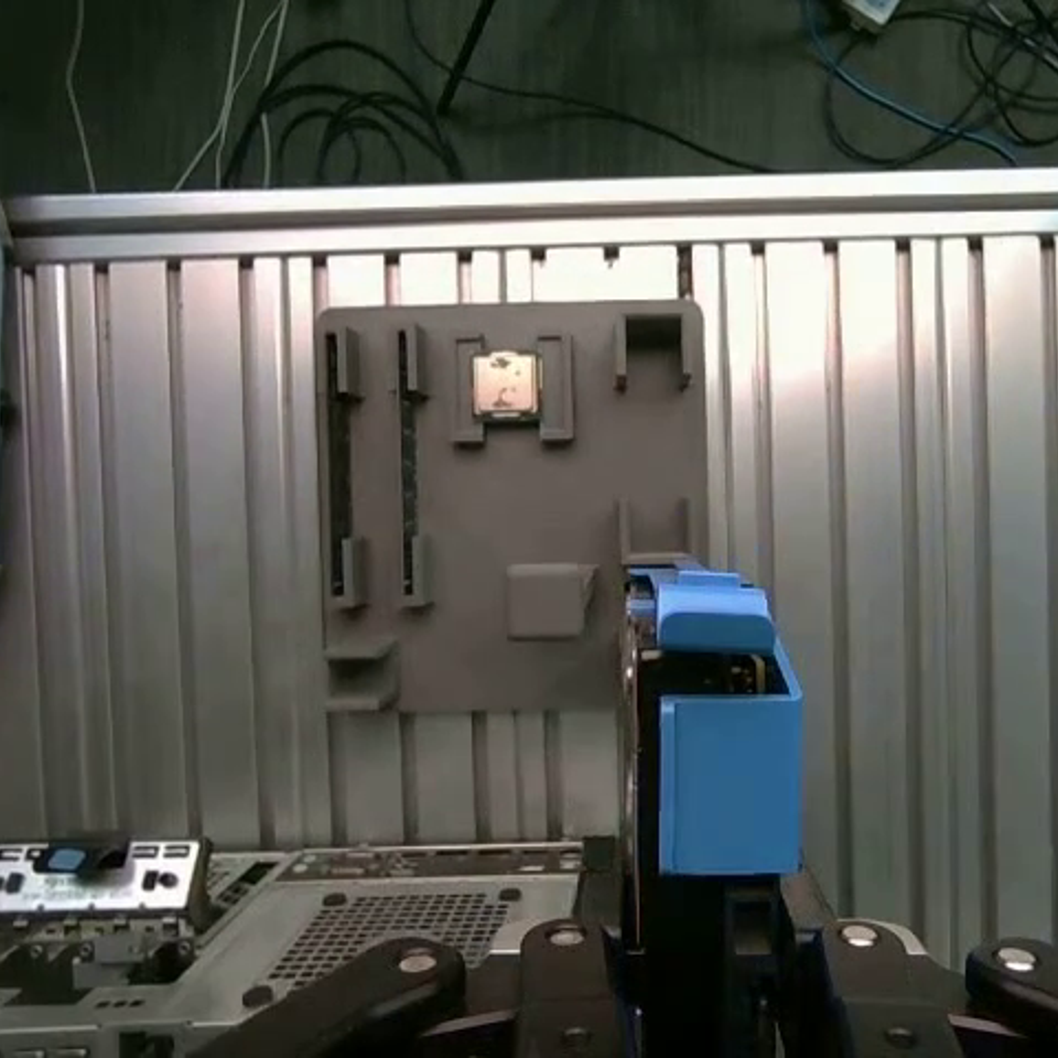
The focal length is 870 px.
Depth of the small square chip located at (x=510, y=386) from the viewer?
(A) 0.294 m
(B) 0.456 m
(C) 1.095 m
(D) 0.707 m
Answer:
B
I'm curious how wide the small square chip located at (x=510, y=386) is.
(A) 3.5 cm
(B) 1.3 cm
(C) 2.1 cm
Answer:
A
